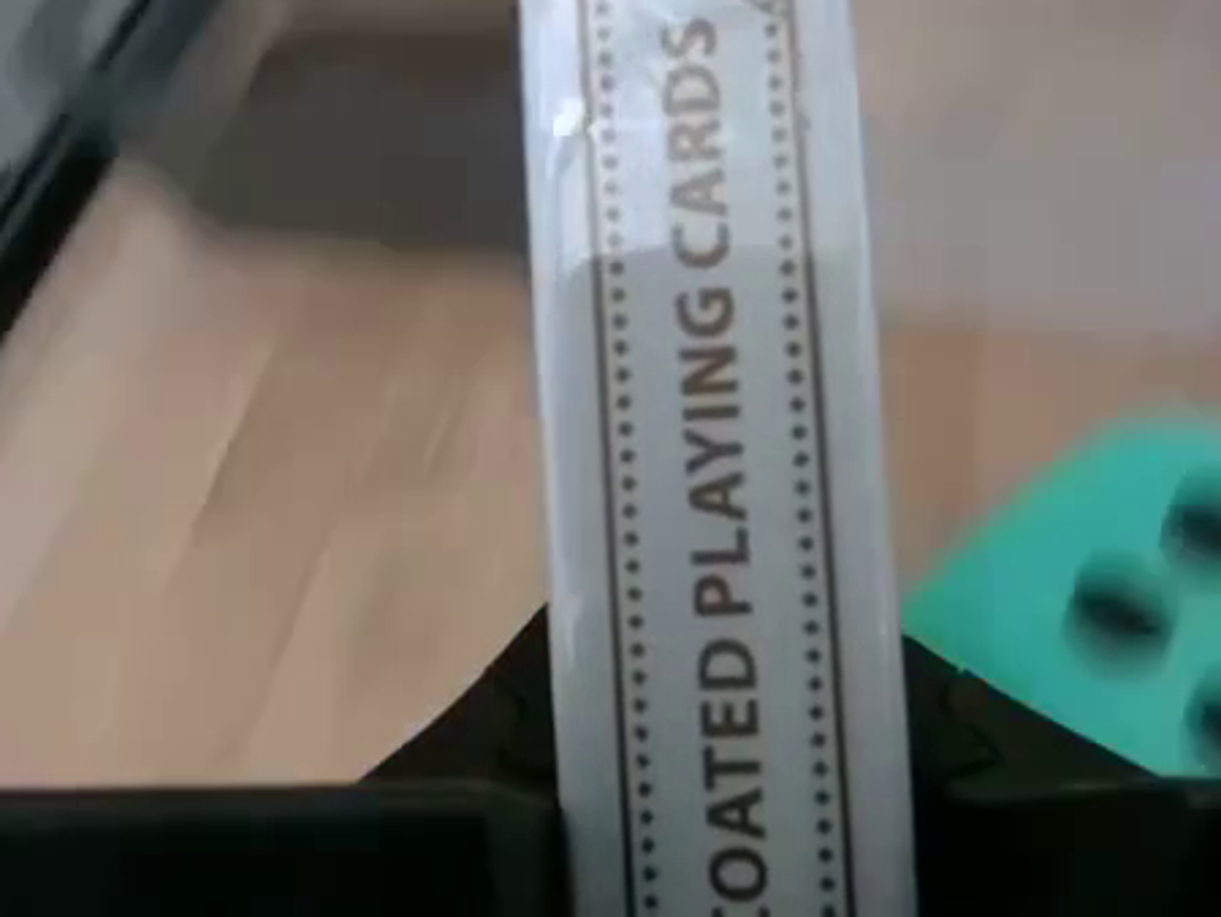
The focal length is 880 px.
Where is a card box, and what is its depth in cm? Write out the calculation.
Location: (704, 402)
Edge pixels: (544, 438), (880, 419)
Apparent size = √((880 - 544)² + (438 - 419)²) = 337 px
Real size ≈ 2.1 cm
Distance = focal length × real size / apparent size = 880 × 2.1 / 337 = 5.5 cm
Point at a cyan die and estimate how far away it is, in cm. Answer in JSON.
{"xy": [1181, 603], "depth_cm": 15.9}
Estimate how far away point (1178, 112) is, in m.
0.31
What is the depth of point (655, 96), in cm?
5.5
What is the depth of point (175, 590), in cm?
27.5
